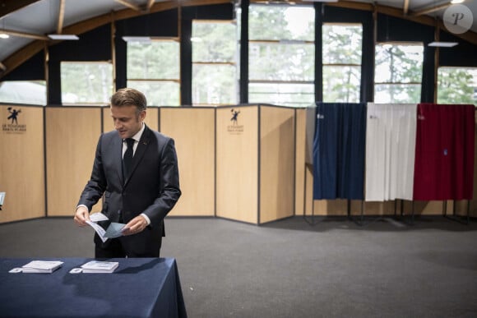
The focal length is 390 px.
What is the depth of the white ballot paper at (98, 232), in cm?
169.9
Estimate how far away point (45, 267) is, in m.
1.687
